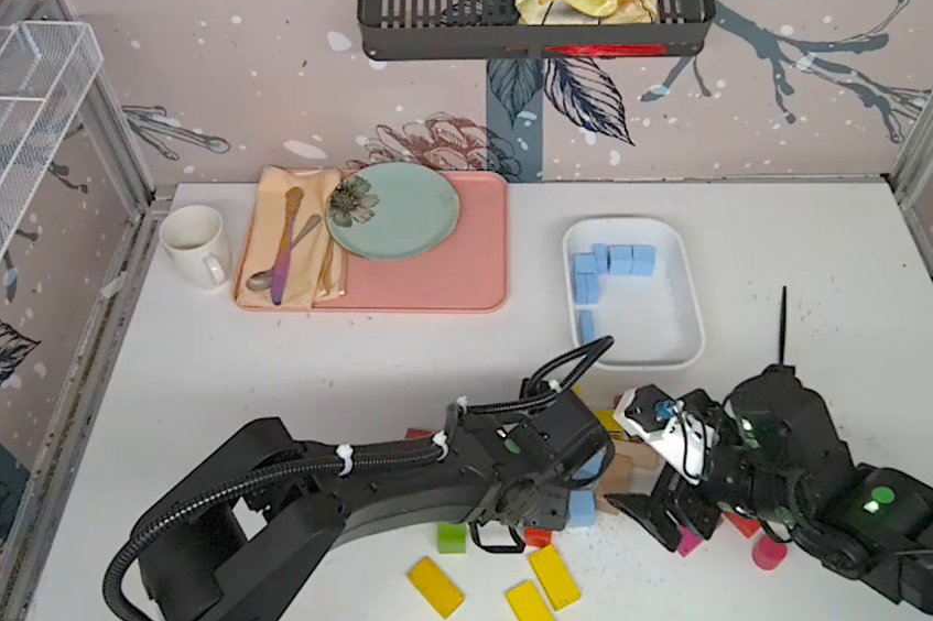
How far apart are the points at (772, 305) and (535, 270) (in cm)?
32.4
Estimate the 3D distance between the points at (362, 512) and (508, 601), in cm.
40.1
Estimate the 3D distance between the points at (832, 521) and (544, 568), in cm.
36.3
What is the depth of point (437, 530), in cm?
86.3
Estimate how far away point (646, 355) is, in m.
1.03
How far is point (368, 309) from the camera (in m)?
1.08
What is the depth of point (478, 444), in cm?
64.1
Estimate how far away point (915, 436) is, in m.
0.96
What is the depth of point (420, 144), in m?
1.22
